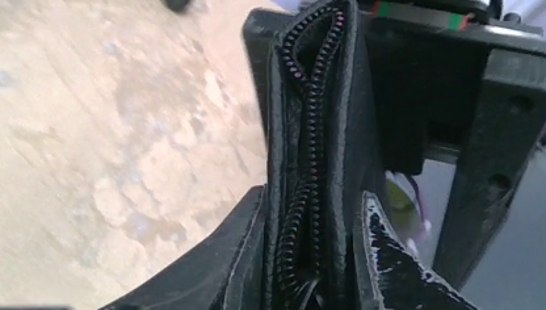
Find the distance between the coiled plastic zip at column 305, row 118 and the camera. 5.1in
Are the camera and pixel column 332, row 155 separated by more than 2in? yes
distance camera pixel column 477, row 19 6.6in
Need depth of pixel column 230, row 252 from the camera. 3.9in
So how far away from us is pixel column 288, row 218 in this picture? 4.6in
How far into the scene is pixel column 159, row 209, counting from the camera? 18.4in
